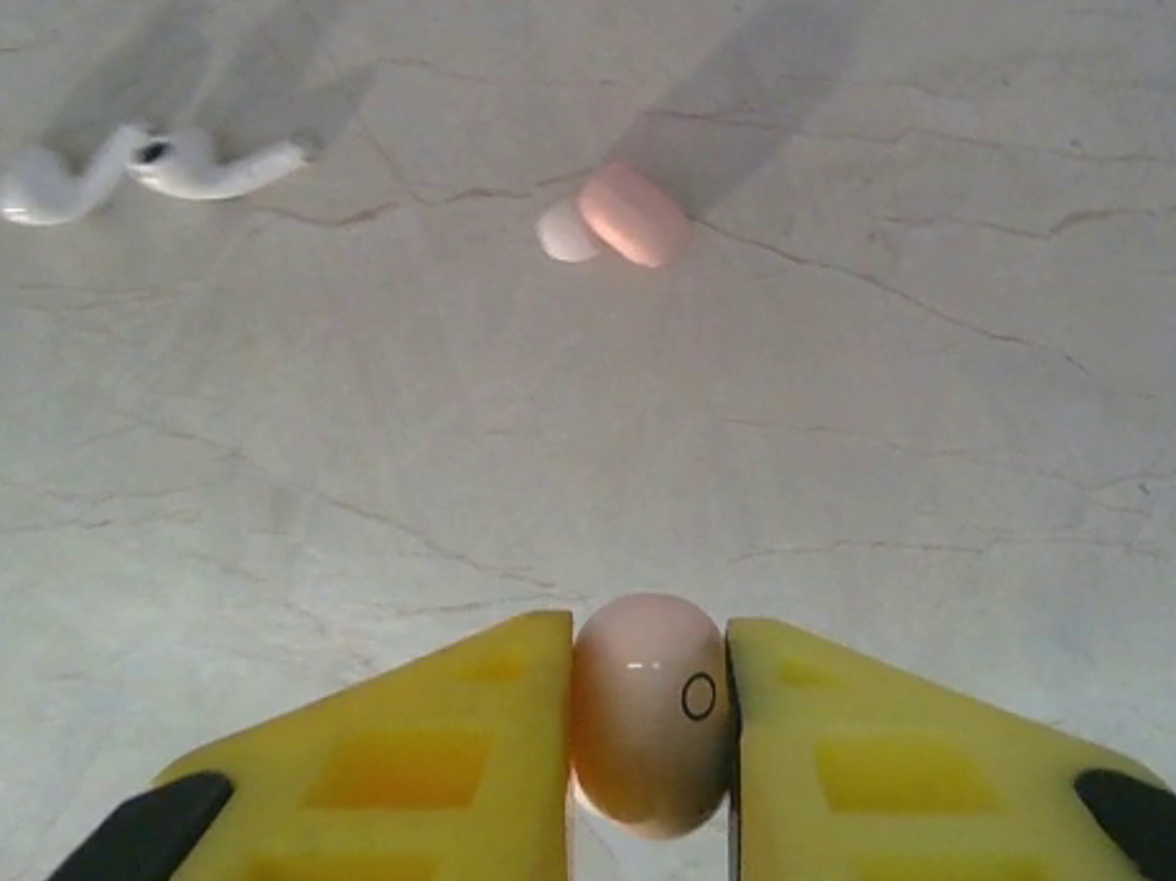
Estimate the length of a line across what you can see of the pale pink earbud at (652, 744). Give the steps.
Real size ≈ 2.0 cm
Opposite edges: (648, 836), (659, 594)
Apparent size = sqrt((659 - 648)^2 + (836 - 594)^2) = 242 px
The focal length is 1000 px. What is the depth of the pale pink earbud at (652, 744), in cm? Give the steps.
Distance from the camera = focal length * real size / apparent size = 1000 * 2.0 / 242 = 8.3 cm
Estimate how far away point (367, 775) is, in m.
0.071
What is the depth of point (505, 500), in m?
0.204
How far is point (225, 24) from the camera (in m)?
0.199
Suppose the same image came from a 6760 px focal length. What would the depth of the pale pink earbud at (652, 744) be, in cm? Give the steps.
Distance from the camera = focal length * real size / apparent size = 6760 * 2.0 / 242 = 55.9 cm
